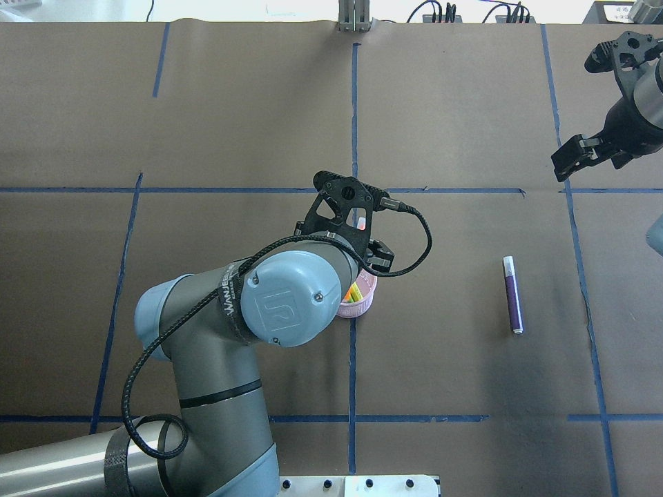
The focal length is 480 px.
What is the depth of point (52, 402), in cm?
76.0
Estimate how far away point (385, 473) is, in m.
0.712
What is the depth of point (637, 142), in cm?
56.1
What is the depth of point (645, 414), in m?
0.762
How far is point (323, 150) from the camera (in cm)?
92.8
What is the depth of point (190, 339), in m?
0.427
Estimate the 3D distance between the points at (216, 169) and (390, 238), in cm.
35.4
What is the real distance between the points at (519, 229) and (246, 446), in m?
0.629
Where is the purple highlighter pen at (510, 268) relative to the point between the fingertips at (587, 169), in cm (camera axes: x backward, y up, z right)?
-13.1, -15.1, -7.4
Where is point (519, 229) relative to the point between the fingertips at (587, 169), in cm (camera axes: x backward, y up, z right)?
-16.9, -8.1, -4.5
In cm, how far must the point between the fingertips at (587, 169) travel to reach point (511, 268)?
21.2
